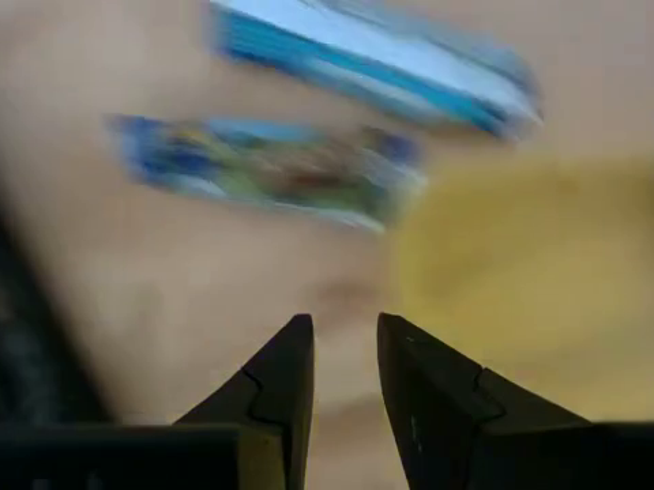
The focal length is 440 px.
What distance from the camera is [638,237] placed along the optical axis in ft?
0.591

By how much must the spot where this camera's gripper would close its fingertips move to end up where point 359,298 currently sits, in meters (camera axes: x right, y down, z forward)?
(0.011, 0.005, 0.100)

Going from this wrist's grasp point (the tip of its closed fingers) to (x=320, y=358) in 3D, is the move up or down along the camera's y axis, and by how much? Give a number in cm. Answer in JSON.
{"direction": "down", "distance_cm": 3.7}

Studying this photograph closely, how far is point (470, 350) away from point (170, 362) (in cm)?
15.7

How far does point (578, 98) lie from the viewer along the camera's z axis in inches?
6.79

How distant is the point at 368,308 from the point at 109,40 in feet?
0.579

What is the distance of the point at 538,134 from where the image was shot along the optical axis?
17.8 centimetres

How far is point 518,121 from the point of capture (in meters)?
0.178

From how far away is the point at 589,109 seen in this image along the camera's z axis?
0.566ft

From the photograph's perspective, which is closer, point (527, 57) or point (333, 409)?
point (527, 57)

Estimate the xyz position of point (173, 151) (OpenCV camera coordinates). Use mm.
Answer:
(-75, -45, 210)

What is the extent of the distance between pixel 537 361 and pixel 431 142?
10.8cm

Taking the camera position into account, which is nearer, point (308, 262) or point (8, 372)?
point (308, 262)

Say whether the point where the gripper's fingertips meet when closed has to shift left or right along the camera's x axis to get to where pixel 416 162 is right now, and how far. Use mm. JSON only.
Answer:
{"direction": "right", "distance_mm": 34}

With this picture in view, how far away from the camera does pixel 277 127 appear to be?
19.8cm

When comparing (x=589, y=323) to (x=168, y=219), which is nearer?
(x=589, y=323)

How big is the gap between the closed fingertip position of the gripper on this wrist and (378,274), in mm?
97

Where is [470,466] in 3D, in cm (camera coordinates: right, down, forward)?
(2.0, 3.0, 6.1)

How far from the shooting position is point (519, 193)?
18.5cm

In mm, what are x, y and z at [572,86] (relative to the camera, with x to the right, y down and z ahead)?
(93, -60, 172)

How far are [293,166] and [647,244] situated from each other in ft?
0.483

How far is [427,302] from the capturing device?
0.668 feet

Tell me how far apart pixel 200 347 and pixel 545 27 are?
212 mm

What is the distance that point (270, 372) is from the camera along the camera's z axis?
0.073m

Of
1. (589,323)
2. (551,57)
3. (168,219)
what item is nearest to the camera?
(551,57)

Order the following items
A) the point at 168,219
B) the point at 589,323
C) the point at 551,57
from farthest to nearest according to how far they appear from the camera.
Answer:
the point at 168,219, the point at 589,323, the point at 551,57

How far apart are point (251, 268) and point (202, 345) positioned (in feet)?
0.175
